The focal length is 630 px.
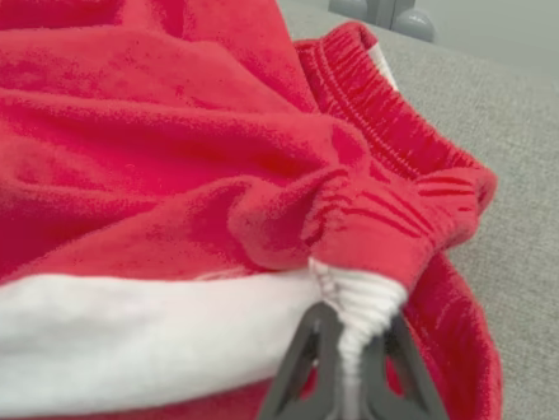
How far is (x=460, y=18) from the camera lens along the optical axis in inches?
22.92

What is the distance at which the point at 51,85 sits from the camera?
6.44 inches

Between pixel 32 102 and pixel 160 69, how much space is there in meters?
0.032

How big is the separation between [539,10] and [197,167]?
0.489 meters

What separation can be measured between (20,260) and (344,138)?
0.263ft

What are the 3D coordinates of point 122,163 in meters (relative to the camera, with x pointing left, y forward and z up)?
(0.037, 0.155, 0.011)

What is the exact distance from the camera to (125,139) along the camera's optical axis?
0.154m

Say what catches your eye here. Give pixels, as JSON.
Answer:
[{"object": "elastic", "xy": [357, 308]}]

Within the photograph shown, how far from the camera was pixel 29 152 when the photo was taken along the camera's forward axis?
5.89 inches

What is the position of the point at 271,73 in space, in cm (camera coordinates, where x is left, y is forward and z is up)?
(0.2, 18.4, 3.9)

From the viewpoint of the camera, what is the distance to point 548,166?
9.43 inches

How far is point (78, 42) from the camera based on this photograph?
0.167 metres

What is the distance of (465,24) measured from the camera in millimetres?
582

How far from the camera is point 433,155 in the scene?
0.606ft
